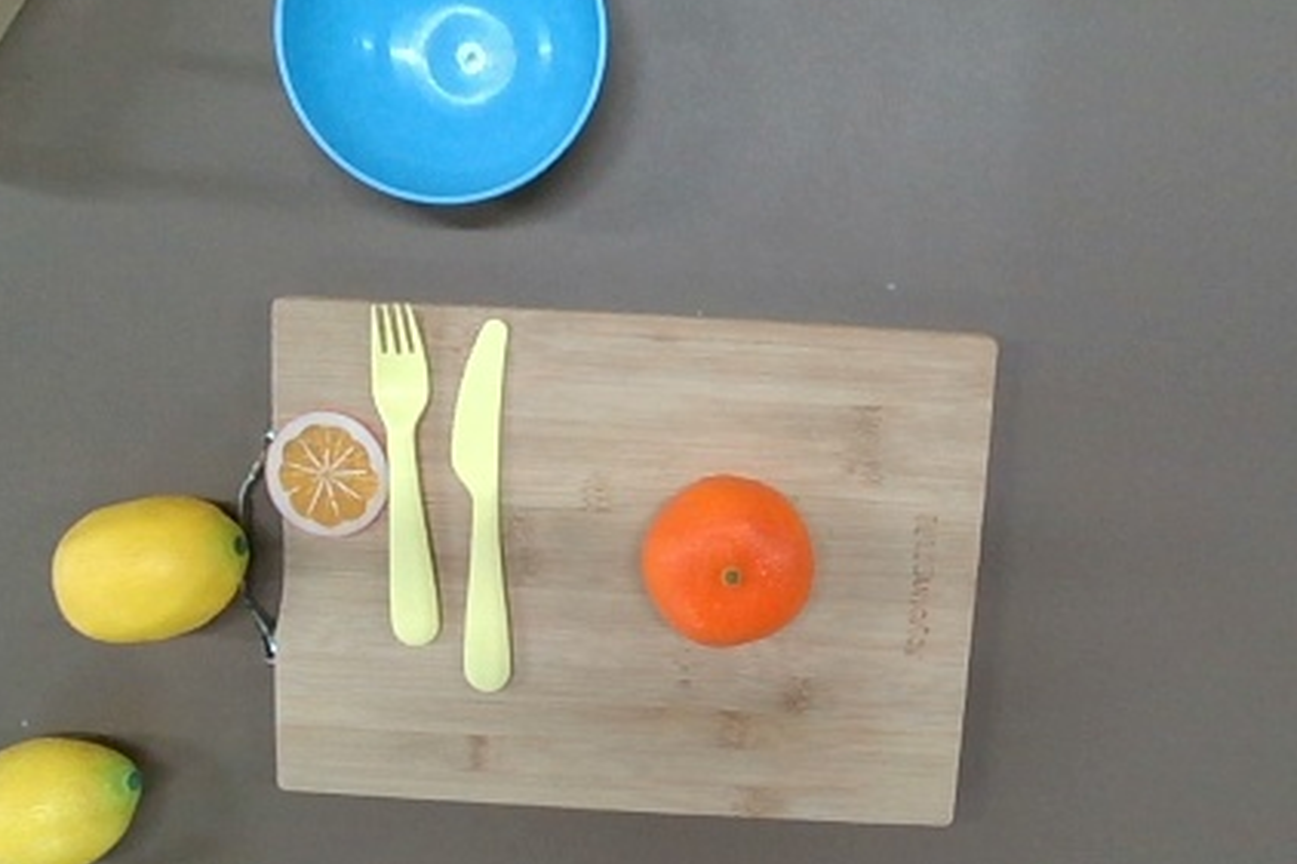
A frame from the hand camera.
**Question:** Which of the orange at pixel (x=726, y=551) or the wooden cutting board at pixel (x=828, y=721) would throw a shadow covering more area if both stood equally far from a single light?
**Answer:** the wooden cutting board

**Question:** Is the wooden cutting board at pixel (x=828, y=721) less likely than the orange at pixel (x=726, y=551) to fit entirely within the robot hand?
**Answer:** yes

